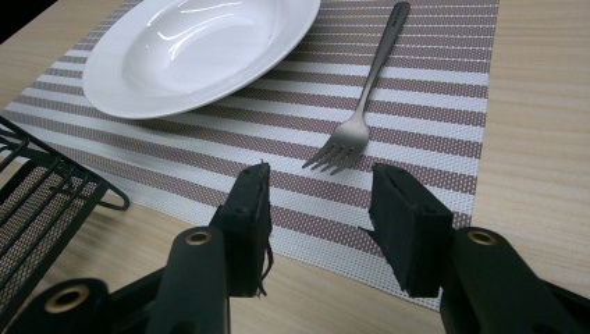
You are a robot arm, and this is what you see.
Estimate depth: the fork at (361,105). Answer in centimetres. It's 19.8 centimetres away.
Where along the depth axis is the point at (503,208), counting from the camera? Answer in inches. About 5.7 inches from the camera.
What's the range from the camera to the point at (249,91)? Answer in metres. Its depth is about 0.241 metres.
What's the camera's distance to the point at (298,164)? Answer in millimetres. Somewhere near 189 millimetres.
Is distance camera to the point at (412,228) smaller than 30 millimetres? no
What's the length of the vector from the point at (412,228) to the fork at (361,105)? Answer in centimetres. roughly 13.9 centimetres
